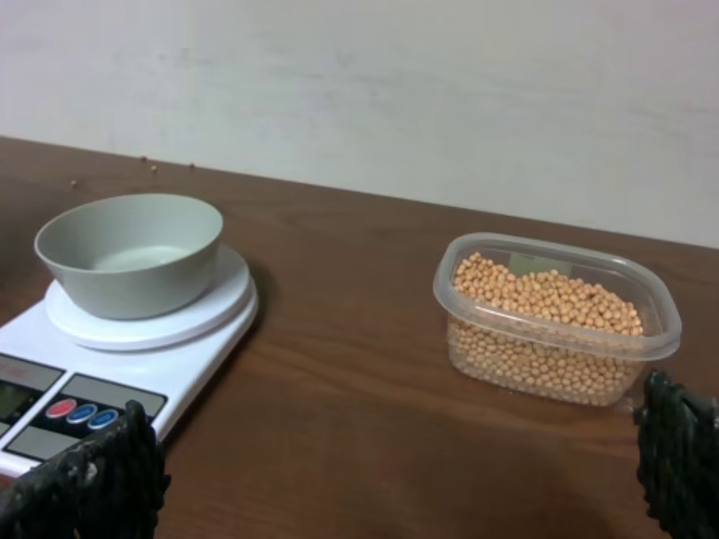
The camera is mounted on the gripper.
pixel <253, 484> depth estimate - 11 inches
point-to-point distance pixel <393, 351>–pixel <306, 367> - 3 inches
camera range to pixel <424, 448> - 12 inches
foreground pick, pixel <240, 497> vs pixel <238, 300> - pixel <240, 497>
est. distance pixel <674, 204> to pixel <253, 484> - 21 inches
